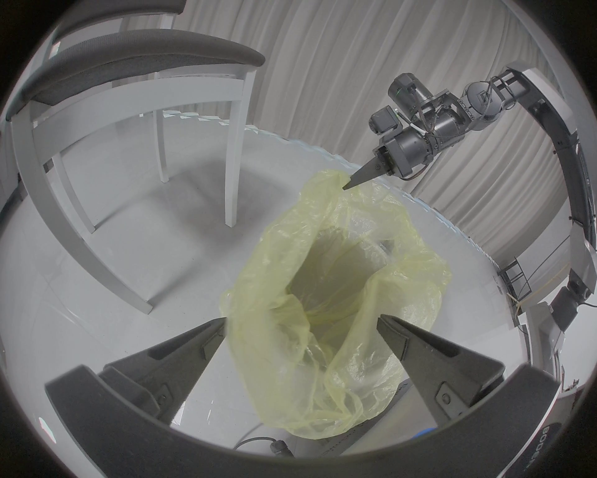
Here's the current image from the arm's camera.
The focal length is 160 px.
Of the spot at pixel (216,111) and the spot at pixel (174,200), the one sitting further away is the spot at pixel (216,111).
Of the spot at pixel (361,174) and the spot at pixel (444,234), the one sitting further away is the spot at pixel (444,234).
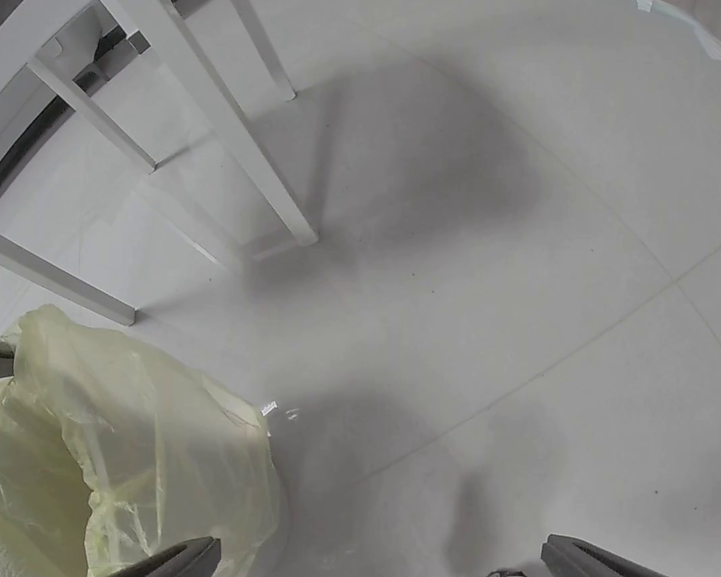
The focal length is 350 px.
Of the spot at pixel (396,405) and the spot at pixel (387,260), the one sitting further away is the spot at pixel (387,260).
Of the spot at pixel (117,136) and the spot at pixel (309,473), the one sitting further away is the spot at pixel (117,136).
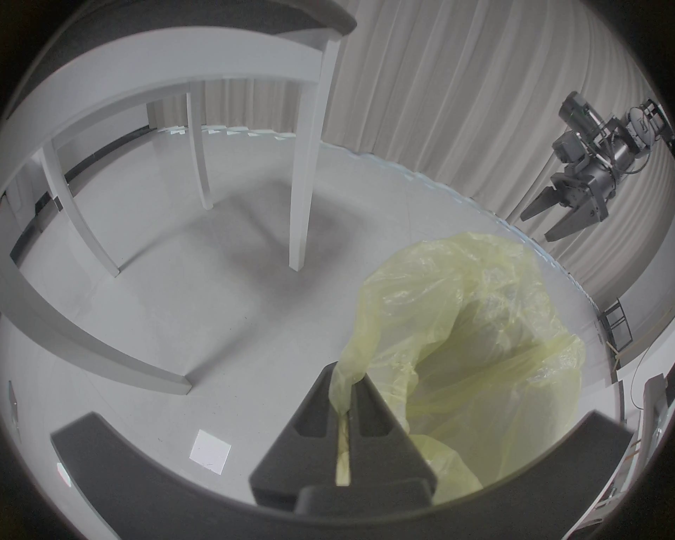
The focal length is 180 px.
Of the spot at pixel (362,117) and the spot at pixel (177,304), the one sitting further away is the spot at pixel (362,117).
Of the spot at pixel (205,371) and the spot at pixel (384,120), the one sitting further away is the spot at pixel (384,120).
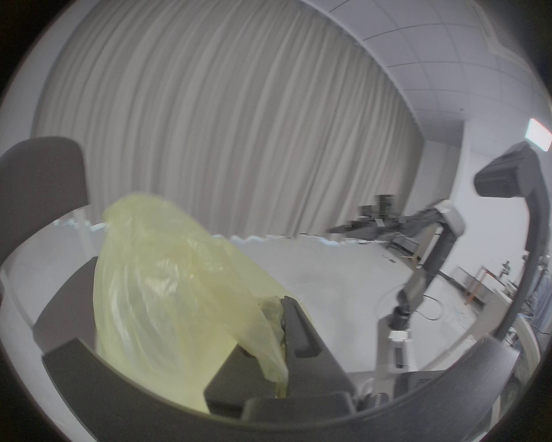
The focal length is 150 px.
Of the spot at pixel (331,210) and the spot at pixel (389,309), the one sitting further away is the spot at pixel (331,210).
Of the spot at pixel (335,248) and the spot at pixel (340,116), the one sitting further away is the spot at pixel (335,248).
